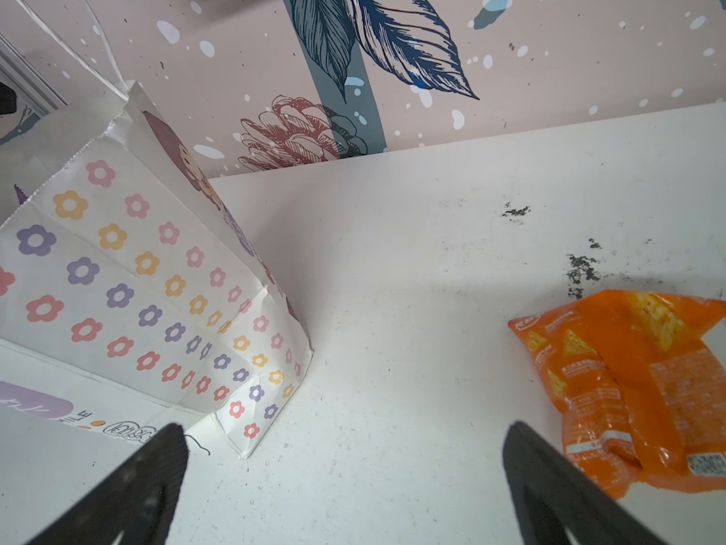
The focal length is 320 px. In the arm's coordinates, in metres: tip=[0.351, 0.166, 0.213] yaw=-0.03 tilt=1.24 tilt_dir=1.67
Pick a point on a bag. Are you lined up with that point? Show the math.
Bag: pixel (97, 307)
Going straight down, the gripper lands at: (439, 517)
Gap right in the image ≈ -0.140 m
Gap up in the image ≈ 0.073 m
Image right, in the arm's axes = (cos(yaw), sin(yaw)) = (cos(-0.03), sin(-0.03)) = (1.000, -0.030)
Image up, in the arm's axes = (-sin(yaw), cos(yaw)) = (0.030, 1.000)
Move = gap right × image right + gap up × image up = -0.140 × (1.000, -0.030) + 0.073 × (0.030, 1.000) = (-0.138, 0.077) m
New position = tip + move = (0.351, 0.166) + (-0.138, 0.077) = (0.213, 0.243) m
Distance to move = √((-0.138)² + 0.077²) = 0.158 m
Lined up (within 0.02 m)? 0.158 ≥ 0.02, so no
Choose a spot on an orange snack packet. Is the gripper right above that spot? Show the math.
Orange snack packet: pixel (664, 424)
Going straight down, the gripper lands at: (439, 517)
Gap right in the image ≈ 0.139 m
Gap up in the image ≈ 0.030 m
Image right, in the arm's axes = (cos(yaw), sin(yaw)) = (cos(-0.03), sin(-0.03)) = (1.000, -0.030)
Image up, in the arm's axes = (-sin(yaw), cos(yaw)) = (0.030, 1.000)
Move = gap right × image right + gap up × image up = 0.139 × (1.000, -0.030) + 0.030 × (0.030, 1.000) = (0.140, 0.026) m
New position = tip + move = (0.351, 0.166) + (0.140, 0.026) = (0.491, 0.192) m
Distance to move = √(0.140² + 0.026²) = 0.142 m
Lined up (within 0.02 m)? 0.142 ≥ 0.02, so no
